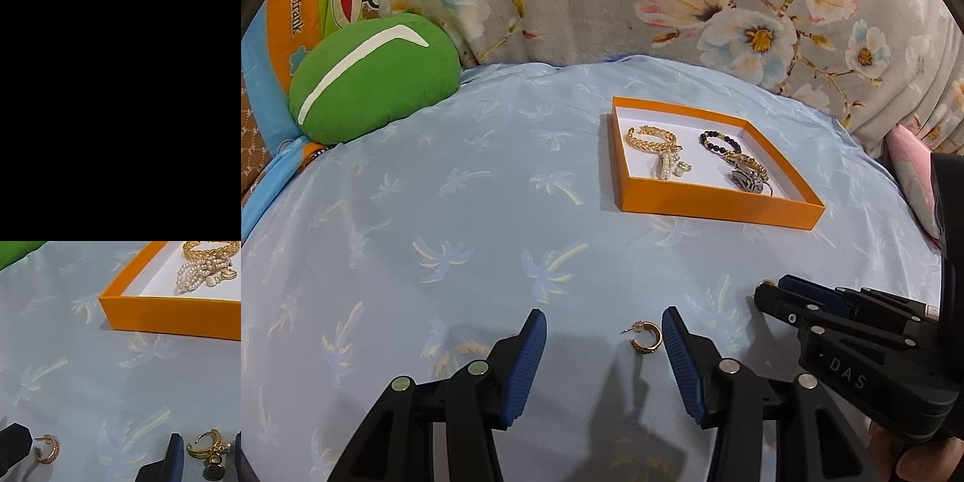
Query: At what distance from the camera does the spot at pixel x=13, y=258 appear? Reply in plain English.
Result: Depth: 523 mm.
Query: At what distance from the camera does the spot at pixel x=59, y=374 appear? Reply in plain English.
Result: Depth: 205 mm.
Query: At what distance from the camera does the spot at pixel x=235, y=368 appear? Reply in plain English.
Result: Depth: 148 mm.
Query: At what distance from the camera does the spot at pixel x=207, y=322 appear? Reply in plain English.
Result: Depth: 162 mm.
Query: At what distance from the camera does the spot at pixel x=18, y=371 appear? Reply in plain English.
Result: Depth: 233 mm.
Query: At what distance from the camera does the spot at pixel x=88, y=441 appear? Reply in plain English.
Result: Depth: 154 mm.
Query: Distance of the spot at pixel x=231, y=261 from the lens? Reply in plain English.
Result: It's 231 mm away.
